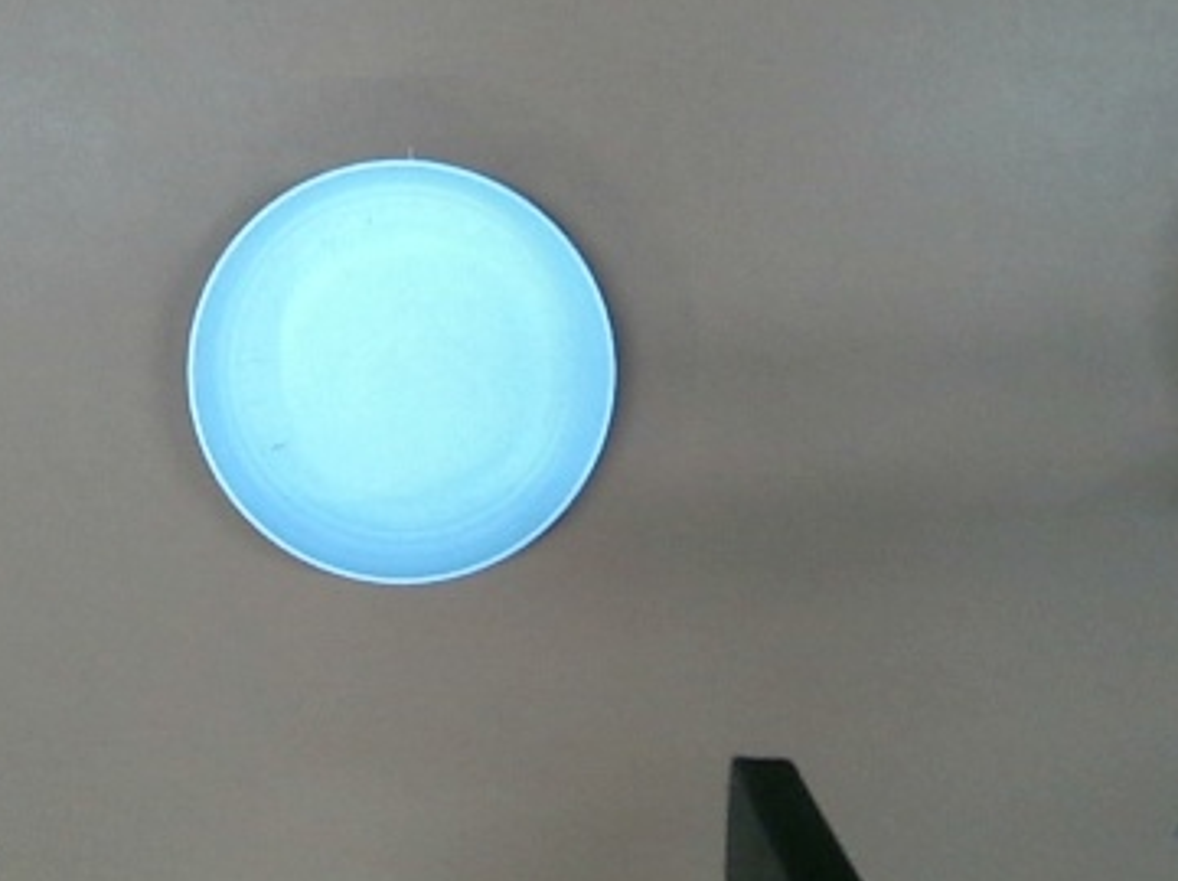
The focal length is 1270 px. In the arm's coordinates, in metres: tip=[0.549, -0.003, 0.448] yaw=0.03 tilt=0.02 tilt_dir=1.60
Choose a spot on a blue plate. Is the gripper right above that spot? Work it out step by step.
Blue plate: pixel (399, 370)
Where the gripper would land: (415, 415)
Gap right in the picture ≈ -0.007 m
Gap up in the picture ≈ 0.022 m
Picture right, in the arm's axes = (cos(yaw), sin(yaw)) = (cos(0.03), sin(0.03)) = (1.000, 0.030)
Picture up, in the arm's axes = (-sin(yaw), cos(yaw)) = (-0.030, 1.000)
Move = gap right × picture right + gap up × picture up = -0.007 × (1.000, 0.030) + 0.022 × (-0.030, 1.000) = (-0.008, 0.022) m
Target = tip + move = (0.549, -0.003) + (-0.008, 0.022) = (0.541, 0.019) m
Length of the move = √((-0.008)² + 0.022²) = 0.023 m
Lined up (within 0.02 m)? 0.023 ≥ 0.02, so no
